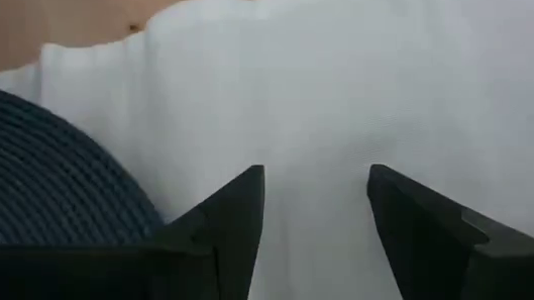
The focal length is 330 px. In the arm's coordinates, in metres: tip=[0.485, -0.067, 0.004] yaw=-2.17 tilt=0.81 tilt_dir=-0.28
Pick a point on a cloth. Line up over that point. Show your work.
Cloth: pixel (415, 63)
Spot straight below the gripper: (319, 179)
Offset right in the image ≈ 0.039 m
Offset up in the image ≈ 0.041 m
Image right, in the arm's axes = (cos(yaw), sin(yaw)) = (cos(-2.17), sin(-2.17)) = (-0.564, -0.826)
Image up, in the arm's axes = (-sin(yaw), cos(yaw)) = (0.826, -0.564)
Move = offset right * image right + offset up * image up = 0.039 * (-0.564, -0.826) + 0.041 * (0.826, -0.564) = (0.012, -0.055) m
Target = tip + move = (0.485, -0.067) + (0.012, -0.055) = (0.497, -0.122) m
Length of the move = sqrt(0.012^2 + (-0.055)^2) = 0.056 m
Lined up before moving (within 0.02 m)? 0.056 >= 0.02, so no
